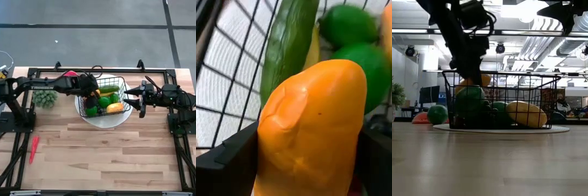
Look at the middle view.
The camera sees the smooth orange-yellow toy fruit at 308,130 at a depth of 7.6 centimeters.
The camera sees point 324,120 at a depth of 7.6 centimeters.
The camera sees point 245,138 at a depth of 7.9 centimeters.
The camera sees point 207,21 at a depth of 27.8 centimeters.
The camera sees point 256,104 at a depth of 23.6 centimeters.
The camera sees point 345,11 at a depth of 18.2 centimeters.
